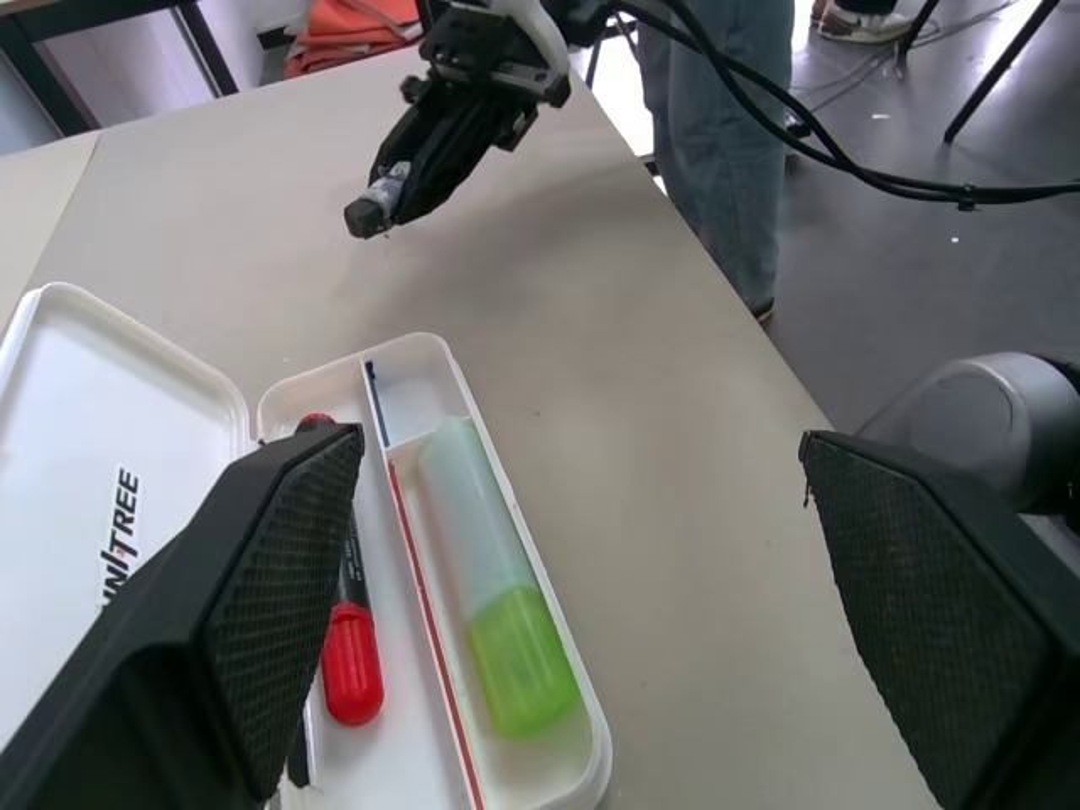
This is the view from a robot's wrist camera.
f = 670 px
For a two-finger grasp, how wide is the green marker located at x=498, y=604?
2.5 cm

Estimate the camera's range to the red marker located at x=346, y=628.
20.8 cm

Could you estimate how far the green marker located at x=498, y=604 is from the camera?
20.4 cm

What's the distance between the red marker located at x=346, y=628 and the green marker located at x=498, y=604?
4.9 cm

